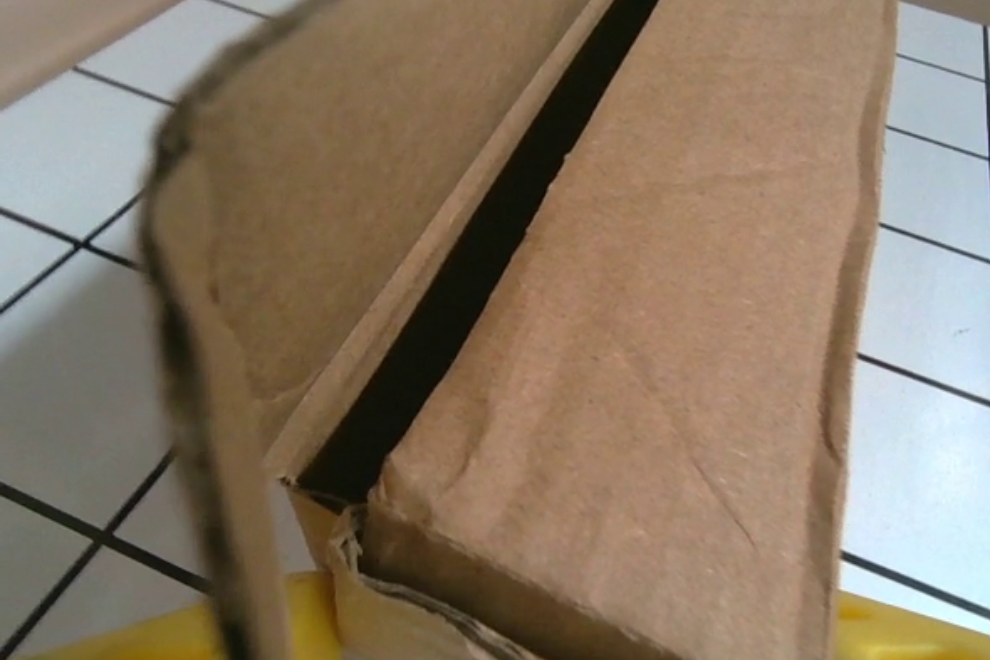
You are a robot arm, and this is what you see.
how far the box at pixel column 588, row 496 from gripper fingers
I estimate 0.031 meters.

